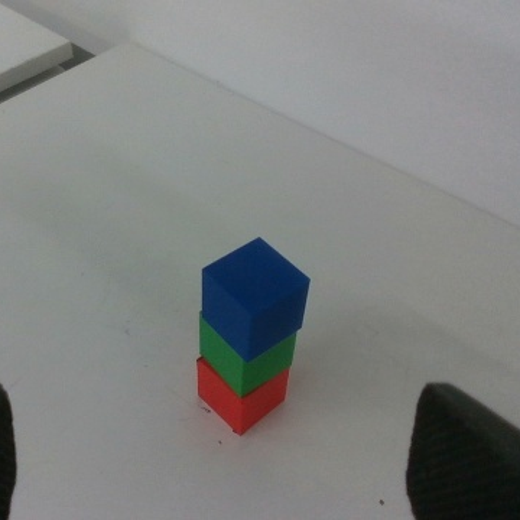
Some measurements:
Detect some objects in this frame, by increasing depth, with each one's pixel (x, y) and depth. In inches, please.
- blue cube: [253, 296], 16.1 in
- green cube: [241, 376], 17.6 in
- red cube: [240, 413], 18.9 in

